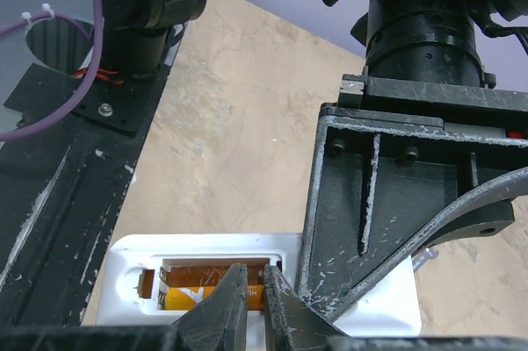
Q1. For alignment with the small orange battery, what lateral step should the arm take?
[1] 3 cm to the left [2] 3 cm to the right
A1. 1

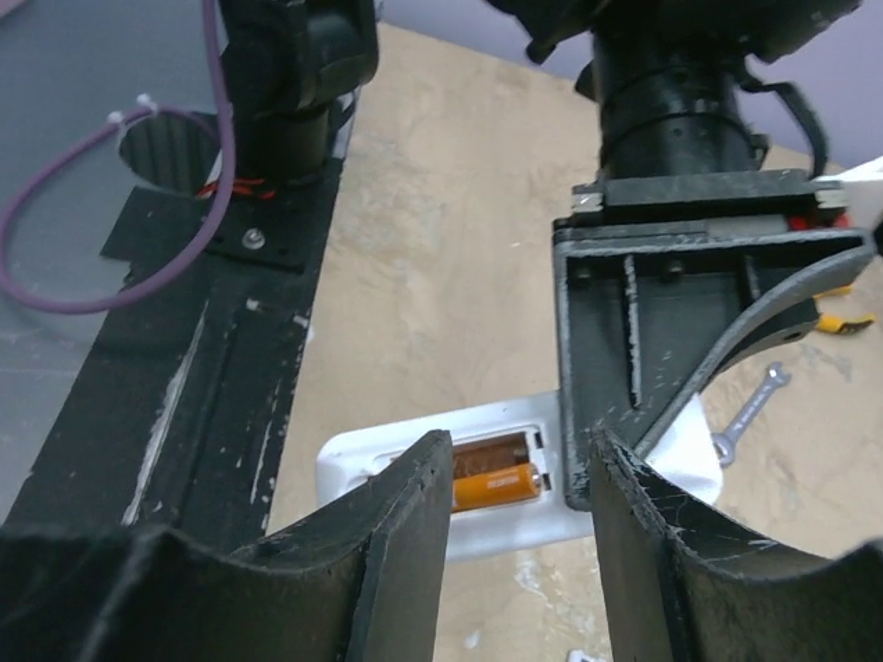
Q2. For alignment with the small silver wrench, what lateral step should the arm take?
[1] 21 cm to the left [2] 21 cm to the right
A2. 2

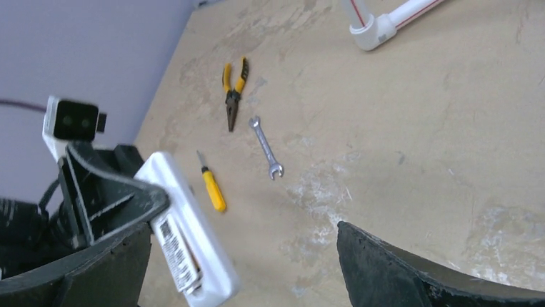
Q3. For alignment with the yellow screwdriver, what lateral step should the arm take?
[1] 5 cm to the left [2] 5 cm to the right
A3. 1

